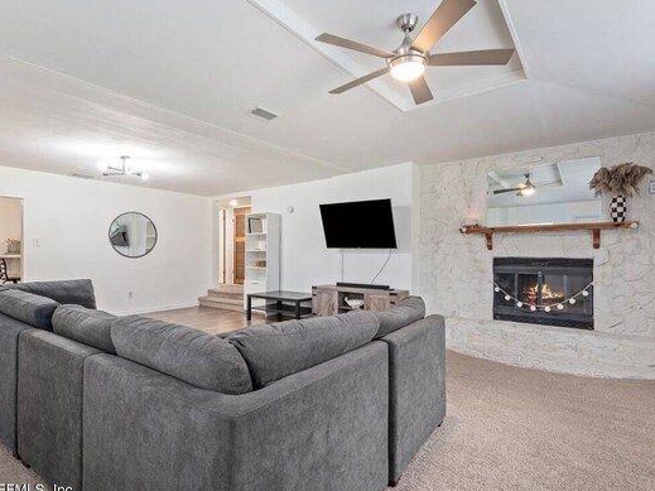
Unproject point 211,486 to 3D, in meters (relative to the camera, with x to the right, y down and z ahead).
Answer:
(-0.33, 0.69, 1.07)

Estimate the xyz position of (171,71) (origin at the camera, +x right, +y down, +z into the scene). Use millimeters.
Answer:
(-1071, -1196, 2545)

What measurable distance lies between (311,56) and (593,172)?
138 inches

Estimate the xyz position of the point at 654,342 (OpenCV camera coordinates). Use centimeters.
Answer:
(320, 95, 350)

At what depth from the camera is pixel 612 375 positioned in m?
3.52

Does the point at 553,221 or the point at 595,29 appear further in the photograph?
the point at 553,221

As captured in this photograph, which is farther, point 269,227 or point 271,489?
point 269,227

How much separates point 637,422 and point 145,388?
125 inches

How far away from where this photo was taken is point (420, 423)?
6.95 feet

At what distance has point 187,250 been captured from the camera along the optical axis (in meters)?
7.71

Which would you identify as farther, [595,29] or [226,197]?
[226,197]

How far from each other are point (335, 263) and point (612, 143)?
154 inches

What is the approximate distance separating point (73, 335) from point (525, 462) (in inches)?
98.8

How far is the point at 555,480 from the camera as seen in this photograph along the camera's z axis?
74.7 inches

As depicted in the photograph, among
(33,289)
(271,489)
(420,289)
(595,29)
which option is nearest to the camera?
(271,489)

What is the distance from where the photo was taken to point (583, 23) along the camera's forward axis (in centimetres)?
193

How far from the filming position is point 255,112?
3.26 meters

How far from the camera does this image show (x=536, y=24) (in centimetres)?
195

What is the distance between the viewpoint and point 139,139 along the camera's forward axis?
13.4 feet

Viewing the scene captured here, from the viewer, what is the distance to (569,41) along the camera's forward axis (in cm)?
210

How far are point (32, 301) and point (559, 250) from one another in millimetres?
4843

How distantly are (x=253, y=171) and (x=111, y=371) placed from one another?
4.49 m

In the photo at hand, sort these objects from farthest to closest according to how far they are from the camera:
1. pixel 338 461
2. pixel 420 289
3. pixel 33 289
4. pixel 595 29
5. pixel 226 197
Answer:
pixel 226 197, pixel 420 289, pixel 33 289, pixel 595 29, pixel 338 461
